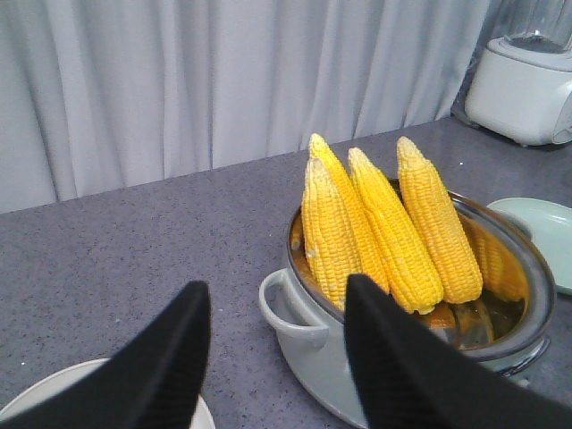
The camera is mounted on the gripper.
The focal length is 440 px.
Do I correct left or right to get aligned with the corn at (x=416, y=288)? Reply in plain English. Pretty sure it's right.
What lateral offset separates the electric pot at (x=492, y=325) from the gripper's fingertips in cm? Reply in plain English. Estimate: 21.6 cm to the right.
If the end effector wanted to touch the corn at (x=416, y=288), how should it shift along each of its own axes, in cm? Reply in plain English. You'd move 14.2 cm to the right, 17.3 cm down and 27.1 cm forward.
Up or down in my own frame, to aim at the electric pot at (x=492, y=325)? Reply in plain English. Down, in the camera frame.
